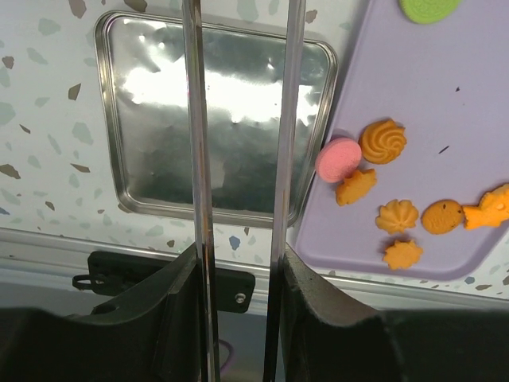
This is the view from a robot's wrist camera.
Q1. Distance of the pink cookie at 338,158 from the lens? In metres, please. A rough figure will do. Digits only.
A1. 0.28

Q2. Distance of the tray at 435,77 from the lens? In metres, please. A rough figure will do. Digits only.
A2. 0.25

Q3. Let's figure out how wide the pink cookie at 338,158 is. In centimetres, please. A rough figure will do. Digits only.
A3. 4

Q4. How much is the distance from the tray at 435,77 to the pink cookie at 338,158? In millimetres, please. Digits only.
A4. 101

